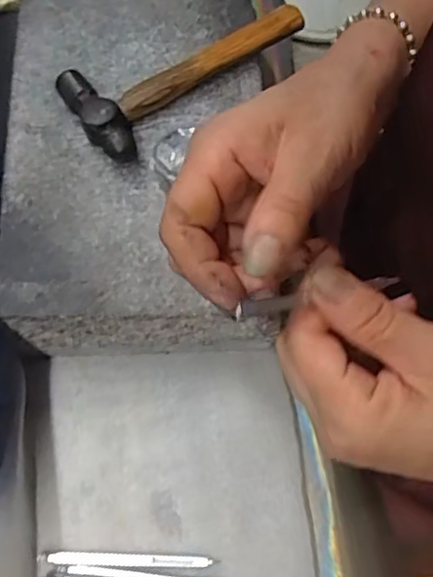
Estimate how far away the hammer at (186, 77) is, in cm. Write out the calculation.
Edge pixels: (59, 97), (304, 23)
True size across the view ≈ 15.5 cm
Apparent size = √((304 - 59)² + (97 - 23)²) = 256 px
Focal length ≈ 600 px
Distance = focal length · true size / apparent size = 600 · 15.5 / 256 = 36.3 cm
